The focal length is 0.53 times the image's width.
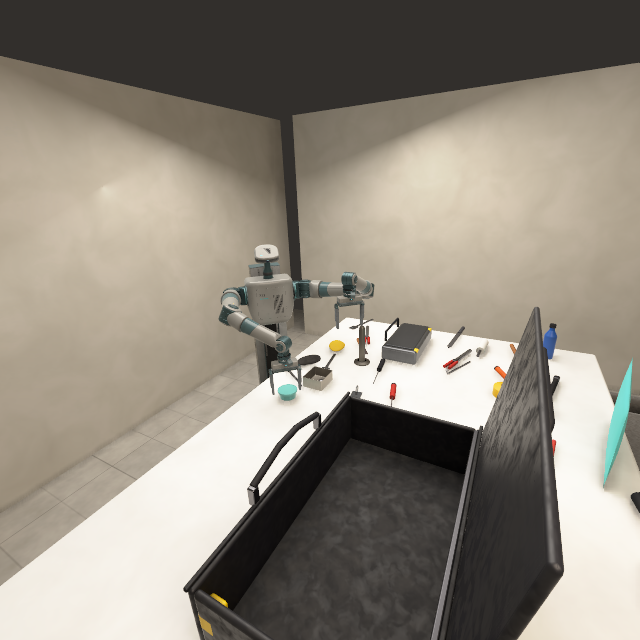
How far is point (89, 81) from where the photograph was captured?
2196 mm

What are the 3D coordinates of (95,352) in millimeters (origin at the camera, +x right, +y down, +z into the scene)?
(-1575, 228, 2465)

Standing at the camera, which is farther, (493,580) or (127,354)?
(127,354)

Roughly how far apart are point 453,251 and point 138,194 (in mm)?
2713

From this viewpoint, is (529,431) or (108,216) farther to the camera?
(108,216)

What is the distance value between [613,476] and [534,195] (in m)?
2.350

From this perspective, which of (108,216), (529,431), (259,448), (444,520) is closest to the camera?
(529,431)

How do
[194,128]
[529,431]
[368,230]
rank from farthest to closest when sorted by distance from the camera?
1. [368,230]
2. [194,128]
3. [529,431]

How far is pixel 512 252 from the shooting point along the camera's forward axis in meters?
3.090

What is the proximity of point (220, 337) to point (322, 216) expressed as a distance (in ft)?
5.567

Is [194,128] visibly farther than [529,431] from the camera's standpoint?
Yes

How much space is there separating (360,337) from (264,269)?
74.3 cm

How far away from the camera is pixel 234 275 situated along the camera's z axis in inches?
141.36

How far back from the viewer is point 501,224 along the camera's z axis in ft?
10.039

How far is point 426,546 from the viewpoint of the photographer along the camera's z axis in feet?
3.458

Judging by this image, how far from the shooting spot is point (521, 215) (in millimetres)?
2967

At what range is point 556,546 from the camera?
1.161ft

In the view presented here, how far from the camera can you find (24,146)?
1960 millimetres

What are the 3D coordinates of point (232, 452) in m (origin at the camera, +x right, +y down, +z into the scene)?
(-0.370, 0.561, 1.486)

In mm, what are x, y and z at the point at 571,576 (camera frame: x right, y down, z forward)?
(698, 712, 976)

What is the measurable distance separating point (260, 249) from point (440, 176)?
196.0 cm

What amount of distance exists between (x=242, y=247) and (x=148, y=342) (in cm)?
136.4

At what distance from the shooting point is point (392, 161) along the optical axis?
10.888 ft
